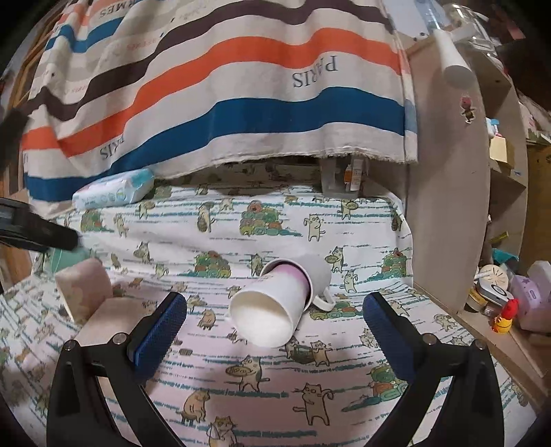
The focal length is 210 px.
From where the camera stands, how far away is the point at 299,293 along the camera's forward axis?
24.1cm

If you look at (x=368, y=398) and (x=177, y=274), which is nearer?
(x=368, y=398)

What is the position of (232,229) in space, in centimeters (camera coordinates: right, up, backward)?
(-7.7, 0.5, -37.4)

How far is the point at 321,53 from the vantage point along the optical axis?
26.9cm

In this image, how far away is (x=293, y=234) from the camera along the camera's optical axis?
1.277 feet

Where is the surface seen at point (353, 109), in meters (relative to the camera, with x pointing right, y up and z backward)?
(0.123, 0.195, -0.280)

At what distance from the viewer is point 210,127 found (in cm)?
33.0

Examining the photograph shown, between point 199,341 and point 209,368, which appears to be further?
point 199,341

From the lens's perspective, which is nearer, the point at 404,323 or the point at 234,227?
the point at 404,323

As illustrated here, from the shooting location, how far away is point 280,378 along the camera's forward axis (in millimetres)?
177

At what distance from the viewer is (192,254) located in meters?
0.395

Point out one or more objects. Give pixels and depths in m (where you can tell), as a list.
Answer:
- striped cloth (219, 88): 0.297 m
- paper cup (266, 309)
- cat-print tablecloth (261, 385): 0.168 m
- white mug (319, 274): 0.307 m

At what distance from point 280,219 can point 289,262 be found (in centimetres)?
10.7

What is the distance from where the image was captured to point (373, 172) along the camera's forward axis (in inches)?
19.11

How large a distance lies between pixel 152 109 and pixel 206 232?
30.9cm

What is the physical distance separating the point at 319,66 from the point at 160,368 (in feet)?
1.651

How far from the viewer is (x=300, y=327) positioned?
0.263m

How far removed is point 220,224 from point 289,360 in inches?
10.08
